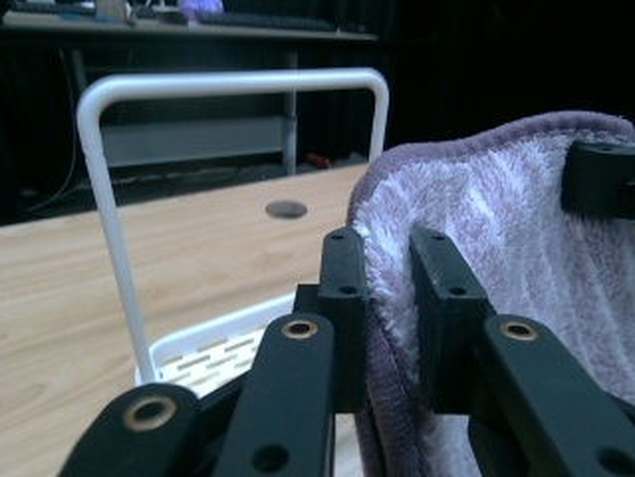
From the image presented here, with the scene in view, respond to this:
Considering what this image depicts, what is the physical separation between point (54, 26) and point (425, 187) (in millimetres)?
1096

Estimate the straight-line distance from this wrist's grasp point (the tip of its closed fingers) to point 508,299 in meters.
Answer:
0.039

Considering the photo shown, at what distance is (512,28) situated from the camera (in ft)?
3.956

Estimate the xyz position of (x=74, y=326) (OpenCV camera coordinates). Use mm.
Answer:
(-182, 66, 332)

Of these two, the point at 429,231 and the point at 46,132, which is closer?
the point at 429,231

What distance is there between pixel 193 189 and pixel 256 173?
1.134 feet

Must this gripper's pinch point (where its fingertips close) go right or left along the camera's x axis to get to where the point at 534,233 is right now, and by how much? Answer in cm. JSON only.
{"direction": "right", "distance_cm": 5.0}

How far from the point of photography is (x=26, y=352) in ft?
1.011

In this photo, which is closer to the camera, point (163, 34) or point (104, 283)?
point (104, 283)

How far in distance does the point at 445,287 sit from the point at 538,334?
0.057 feet

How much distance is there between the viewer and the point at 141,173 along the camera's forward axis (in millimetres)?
2049

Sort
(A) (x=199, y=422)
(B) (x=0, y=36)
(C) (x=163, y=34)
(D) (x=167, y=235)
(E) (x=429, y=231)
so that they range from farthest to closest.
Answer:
(C) (x=163, y=34) → (B) (x=0, y=36) → (D) (x=167, y=235) → (E) (x=429, y=231) → (A) (x=199, y=422)

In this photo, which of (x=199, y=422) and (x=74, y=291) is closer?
(x=199, y=422)

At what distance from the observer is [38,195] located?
185.4 centimetres

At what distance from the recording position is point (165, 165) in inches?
81.87

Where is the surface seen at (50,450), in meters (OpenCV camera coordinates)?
(-0.149, 0.118, 0.247)

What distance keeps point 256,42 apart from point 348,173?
666 millimetres

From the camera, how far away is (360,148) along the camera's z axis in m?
2.603

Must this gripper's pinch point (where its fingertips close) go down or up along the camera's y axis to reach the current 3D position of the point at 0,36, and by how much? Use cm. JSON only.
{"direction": "up", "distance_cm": 40.0}

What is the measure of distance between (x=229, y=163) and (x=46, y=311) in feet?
6.338

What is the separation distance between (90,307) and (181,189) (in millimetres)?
1743

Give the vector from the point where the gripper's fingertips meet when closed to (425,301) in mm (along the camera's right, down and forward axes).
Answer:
(5, 5, -30)

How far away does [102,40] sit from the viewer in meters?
0.945

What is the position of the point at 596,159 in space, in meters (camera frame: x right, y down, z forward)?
(0.083, -0.023, 0.123)

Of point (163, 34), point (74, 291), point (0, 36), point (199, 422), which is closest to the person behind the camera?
point (199, 422)

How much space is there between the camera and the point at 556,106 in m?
1.116

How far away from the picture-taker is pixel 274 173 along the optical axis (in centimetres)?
223.4
